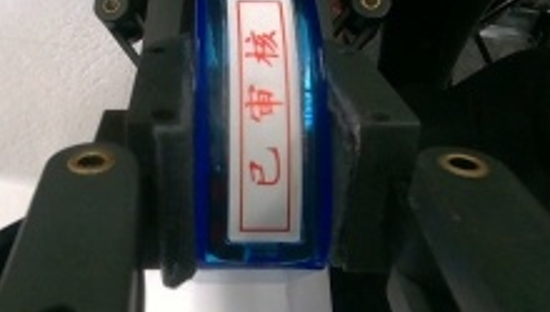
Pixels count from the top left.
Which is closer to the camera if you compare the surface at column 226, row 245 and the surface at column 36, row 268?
The surface at column 36, row 268.
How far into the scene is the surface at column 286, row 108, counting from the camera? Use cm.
10.2 cm.
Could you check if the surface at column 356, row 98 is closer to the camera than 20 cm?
Yes.
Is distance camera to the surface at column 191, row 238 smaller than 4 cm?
No.
